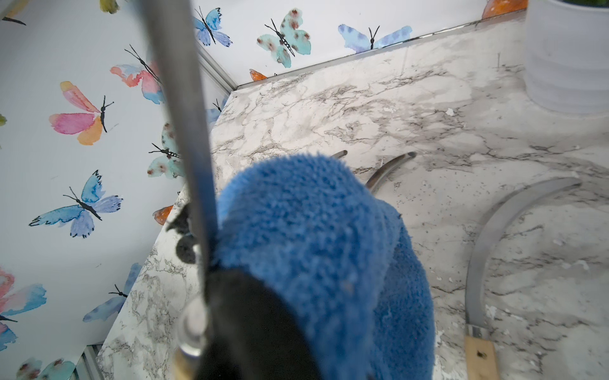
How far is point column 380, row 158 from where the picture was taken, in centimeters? Its depth is about 31.2 centimeters.
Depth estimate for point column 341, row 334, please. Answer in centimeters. Depth: 4.7 centimeters.
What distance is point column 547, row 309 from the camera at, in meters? Looks like 0.177 meters.
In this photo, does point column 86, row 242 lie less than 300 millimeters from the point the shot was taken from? nope
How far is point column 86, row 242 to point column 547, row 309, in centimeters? The distance is about 75.9 centimeters.
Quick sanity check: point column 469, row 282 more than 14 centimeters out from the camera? yep
